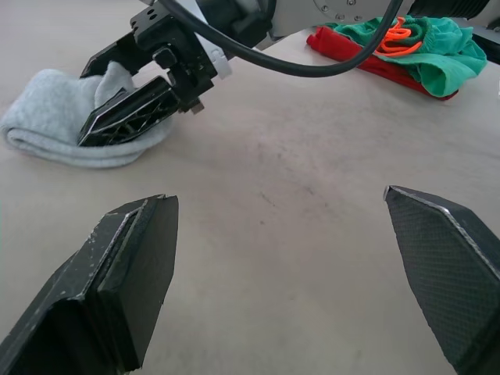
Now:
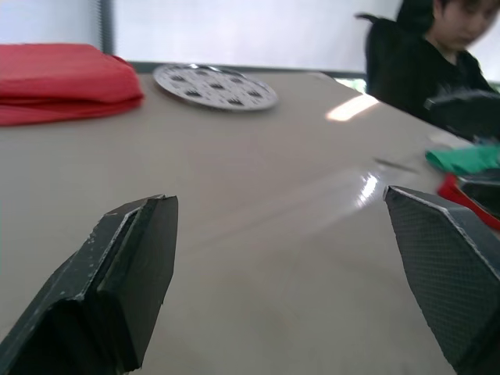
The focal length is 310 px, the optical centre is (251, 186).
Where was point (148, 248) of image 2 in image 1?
on the gripper
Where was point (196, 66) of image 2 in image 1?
out of view
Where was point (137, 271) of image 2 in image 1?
on the gripper
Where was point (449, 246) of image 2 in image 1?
on the gripper
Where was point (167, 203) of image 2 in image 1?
on the gripper
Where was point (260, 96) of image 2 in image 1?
out of view
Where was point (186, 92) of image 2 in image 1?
out of view
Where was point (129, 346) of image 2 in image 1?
on the gripper
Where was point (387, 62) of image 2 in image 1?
out of view
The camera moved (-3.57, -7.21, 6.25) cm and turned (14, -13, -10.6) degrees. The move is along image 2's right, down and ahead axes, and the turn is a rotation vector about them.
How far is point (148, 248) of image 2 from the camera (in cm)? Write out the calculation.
Same point in image 1: it moves with the camera, so can't triangulate
Depth by eye ≈ 7.0 cm
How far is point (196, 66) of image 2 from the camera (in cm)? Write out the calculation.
Same point in image 1: out of view, so can't triangulate
Depth by eye ≈ 62.9 cm
